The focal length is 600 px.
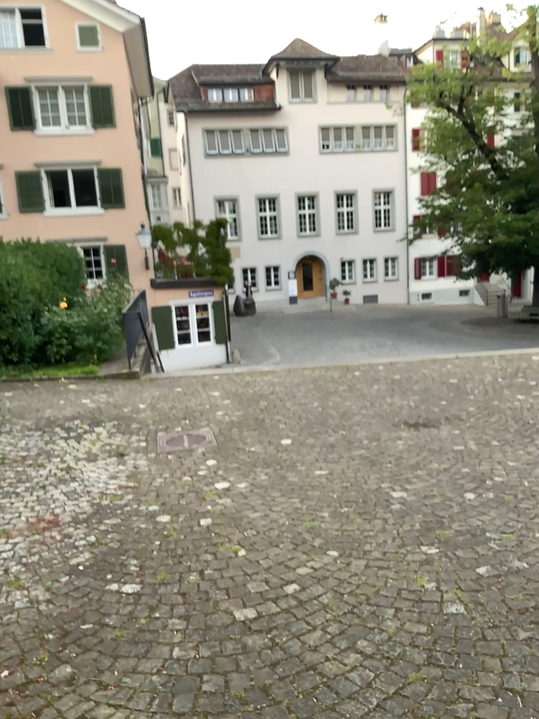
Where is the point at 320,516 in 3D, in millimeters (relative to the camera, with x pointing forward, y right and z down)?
(3926, 322, 1037)

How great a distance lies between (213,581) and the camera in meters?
3.16

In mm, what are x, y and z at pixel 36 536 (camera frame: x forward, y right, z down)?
(3826, -1485, 1136)

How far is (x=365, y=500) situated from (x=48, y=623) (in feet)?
7.17

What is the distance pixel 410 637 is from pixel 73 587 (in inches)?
68.3

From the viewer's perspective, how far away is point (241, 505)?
13.9ft

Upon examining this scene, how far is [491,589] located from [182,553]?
169cm

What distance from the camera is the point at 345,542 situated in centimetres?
352

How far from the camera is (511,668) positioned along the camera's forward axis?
2.32 m

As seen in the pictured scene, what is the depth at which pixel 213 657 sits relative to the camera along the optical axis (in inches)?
99.3

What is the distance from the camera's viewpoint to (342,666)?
2422 mm

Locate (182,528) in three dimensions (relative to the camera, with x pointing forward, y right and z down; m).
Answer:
(3.90, -0.57, 1.10)

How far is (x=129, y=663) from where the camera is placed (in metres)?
2.51

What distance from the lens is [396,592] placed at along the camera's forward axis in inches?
115

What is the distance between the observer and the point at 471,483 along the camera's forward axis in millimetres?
4348
